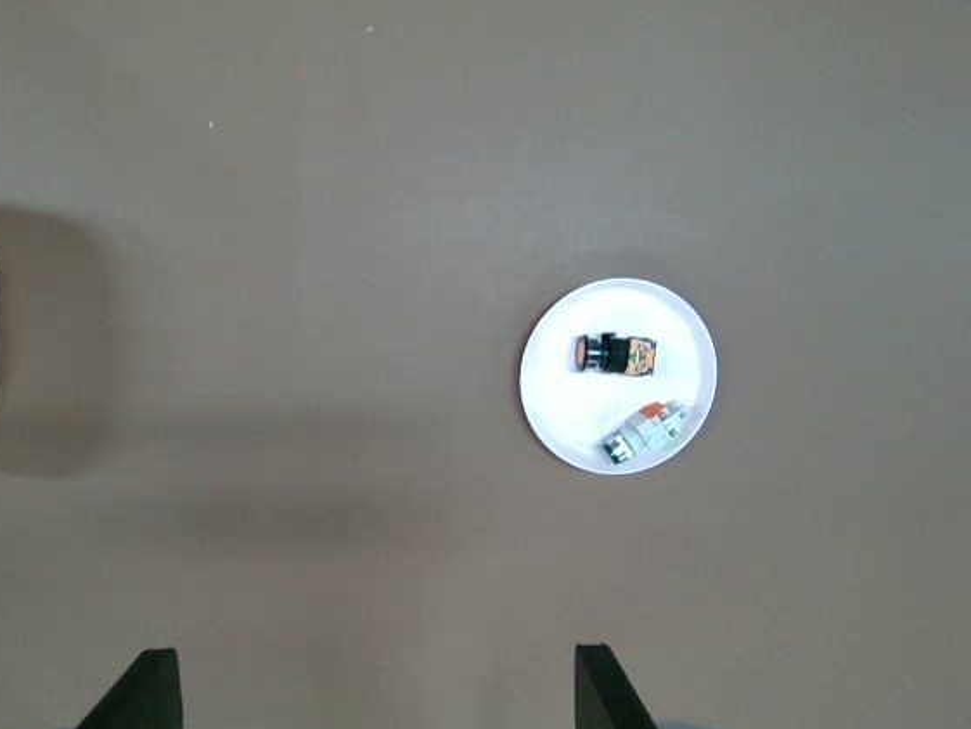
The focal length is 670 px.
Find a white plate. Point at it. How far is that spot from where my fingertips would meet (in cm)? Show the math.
Where the fingertips would meet: pixel (377, 658), depth ≈ 16.4 cm
White plate: pixel (573, 407), depth ≈ 64.4 cm
Forward = object depth - fingertip depth = 64.4 - 16.4 = 48.0 cm
Right of the fingertips ≈ 15.7 cm
Down from the fingertips ≈ -6.6 cm
Straight-line distance = √(forward² + right² + down²) = √(48.0² + 15.7² + (-6.6)²) = 50.9 cm
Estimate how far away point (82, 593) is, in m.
0.688
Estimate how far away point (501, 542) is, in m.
0.672
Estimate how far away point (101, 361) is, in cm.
64.9
